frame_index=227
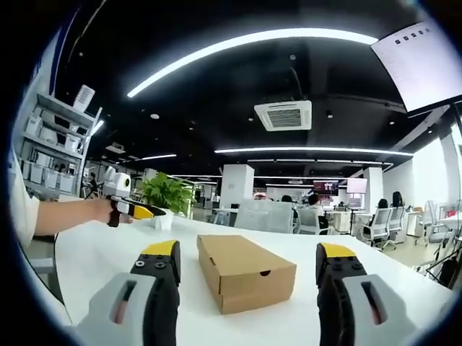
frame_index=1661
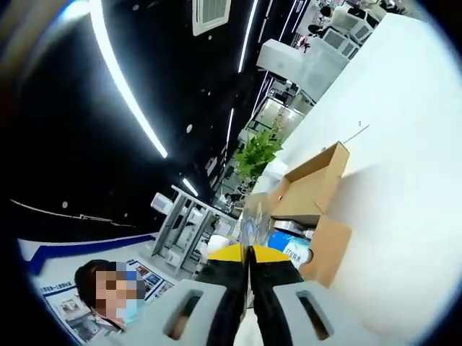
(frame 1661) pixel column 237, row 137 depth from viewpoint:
5.3 m
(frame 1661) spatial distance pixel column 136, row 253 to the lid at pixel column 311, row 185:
2.8 m
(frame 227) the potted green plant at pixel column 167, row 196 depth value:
0.8 m
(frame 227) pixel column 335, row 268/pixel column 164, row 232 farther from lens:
Pixel column 164, row 232
